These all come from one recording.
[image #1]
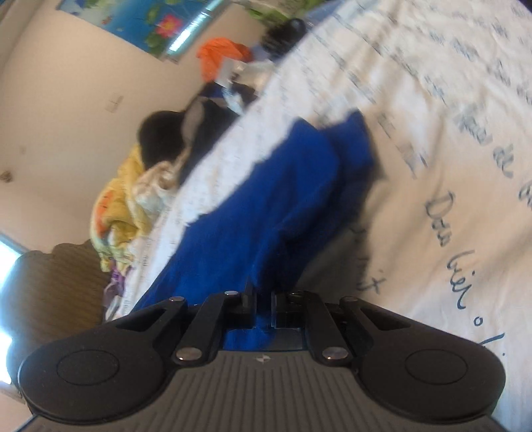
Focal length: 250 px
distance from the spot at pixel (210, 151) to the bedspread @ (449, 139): 65.4cm.
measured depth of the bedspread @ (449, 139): 14.4cm.
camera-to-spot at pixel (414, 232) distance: 14.6cm.
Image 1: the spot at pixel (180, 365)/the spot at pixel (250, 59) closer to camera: The spot at pixel (180, 365).
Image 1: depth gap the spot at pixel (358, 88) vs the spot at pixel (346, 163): 4.9cm.
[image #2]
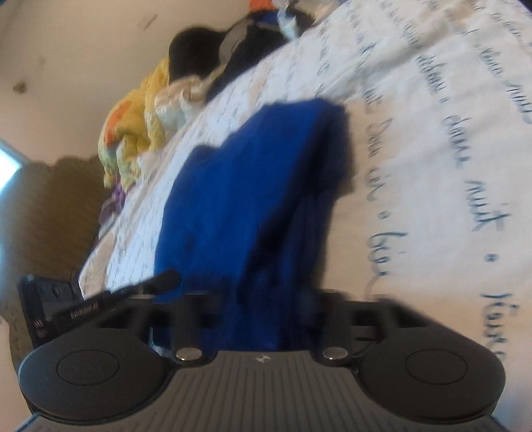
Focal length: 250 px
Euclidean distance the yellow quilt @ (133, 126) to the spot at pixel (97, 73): 150.6cm.
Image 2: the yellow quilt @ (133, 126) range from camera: 82.4cm.
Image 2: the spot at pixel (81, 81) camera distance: 150.7cm.
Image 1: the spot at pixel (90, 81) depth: 152.6cm.
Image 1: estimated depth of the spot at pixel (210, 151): 70.4cm.
